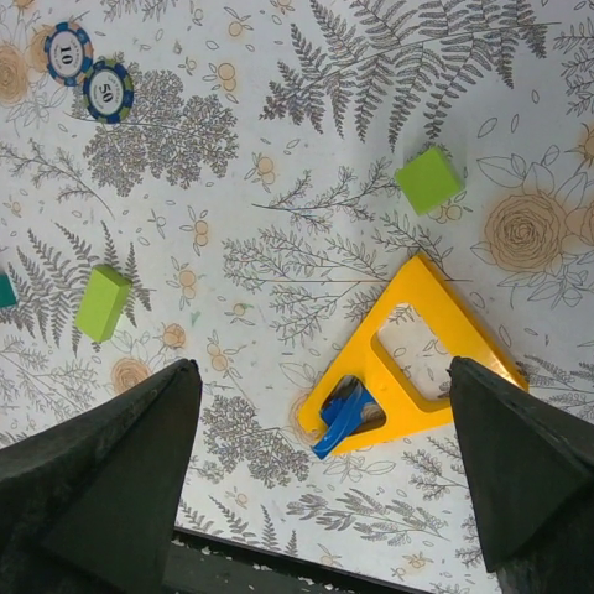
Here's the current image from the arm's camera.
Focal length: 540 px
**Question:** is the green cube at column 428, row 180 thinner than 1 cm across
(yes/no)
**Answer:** No.

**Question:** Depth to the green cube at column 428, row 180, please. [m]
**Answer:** Roughly 0.267 m.

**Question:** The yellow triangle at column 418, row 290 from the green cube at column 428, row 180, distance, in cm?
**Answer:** Roughly 5.9 cm.

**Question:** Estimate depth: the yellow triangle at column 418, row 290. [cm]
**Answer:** Roughly 29.0 cm.

